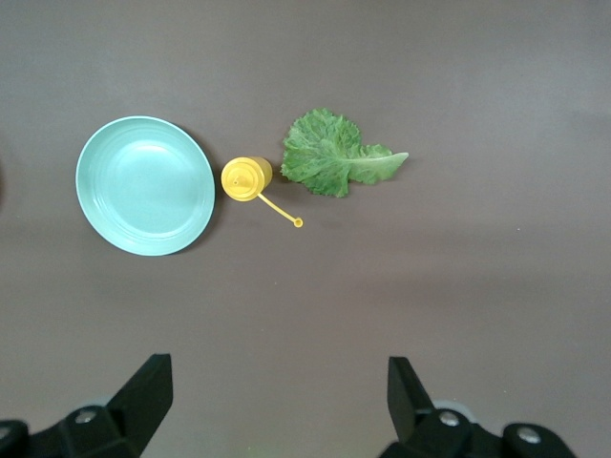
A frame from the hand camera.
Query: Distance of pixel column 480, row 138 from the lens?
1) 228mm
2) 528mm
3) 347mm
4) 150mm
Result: 2) 528mm
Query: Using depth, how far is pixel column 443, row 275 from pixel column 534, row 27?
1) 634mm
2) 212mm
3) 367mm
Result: 3) 367mm
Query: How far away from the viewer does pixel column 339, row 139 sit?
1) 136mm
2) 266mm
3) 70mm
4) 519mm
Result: 4) 519mm
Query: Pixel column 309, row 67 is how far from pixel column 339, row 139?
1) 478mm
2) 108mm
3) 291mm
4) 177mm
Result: 2) 108mm
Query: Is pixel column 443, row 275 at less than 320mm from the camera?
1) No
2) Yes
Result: 1) No
